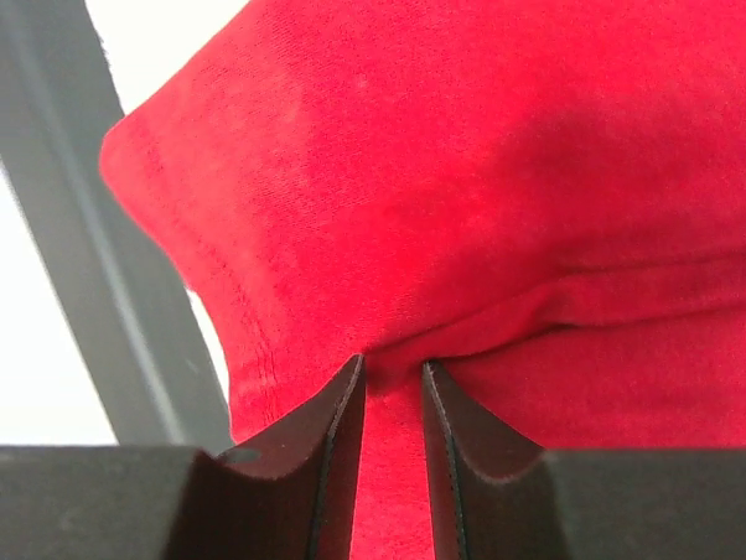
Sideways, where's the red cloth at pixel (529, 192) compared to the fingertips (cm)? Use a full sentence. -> The off-center distance of the red cloth at pixel (529, 192) from the gripper centerline is 3.4 centimeters to the right.
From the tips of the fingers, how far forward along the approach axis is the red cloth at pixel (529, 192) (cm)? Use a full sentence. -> The approach depth from the fingertips to the red cloth at pixel (529, 192) is about 1.6 centimeters.
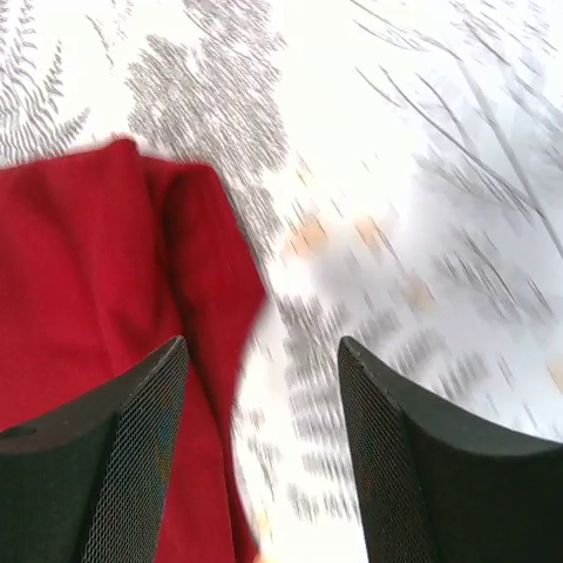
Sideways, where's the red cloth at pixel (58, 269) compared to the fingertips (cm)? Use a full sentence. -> The off-center distance of the red cloth at pixel (58, 269) from the gripper centerline is 10.4 centimeters to the left.
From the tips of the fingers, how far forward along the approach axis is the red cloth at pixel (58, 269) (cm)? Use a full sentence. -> The approach depth from the fingertips to the red cloth at pixel (58, 269) is about 7.5 centimeters.
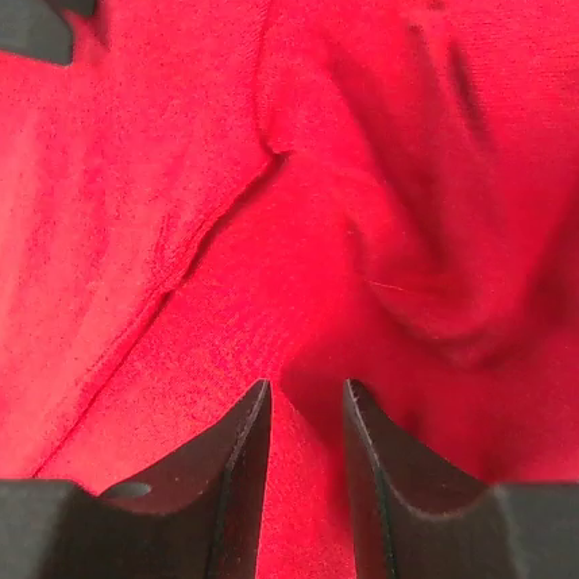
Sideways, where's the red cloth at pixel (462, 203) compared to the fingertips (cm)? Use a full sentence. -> The off-center distance of the red cloth at pixel (462, 203) from the gripper centerline is 3.7 centimeters to the right.
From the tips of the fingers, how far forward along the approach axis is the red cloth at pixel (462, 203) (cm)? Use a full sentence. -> The approach depth from the fingertips to the red cloth at pixel (462, 203) is about 2.1 centimeters.
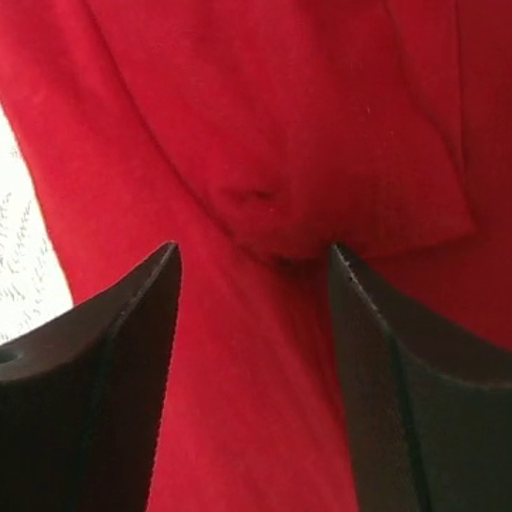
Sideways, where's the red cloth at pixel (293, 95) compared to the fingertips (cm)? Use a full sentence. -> The off-center distance of the red cloth at pixel (293, 95) from the gripper centerline is 1.1 centimeters to the right.
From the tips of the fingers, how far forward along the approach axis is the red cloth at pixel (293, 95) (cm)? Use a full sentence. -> The approach depth from the fingertips to the red cloth at pixel (293, 95) is about 3.3 centimeters.
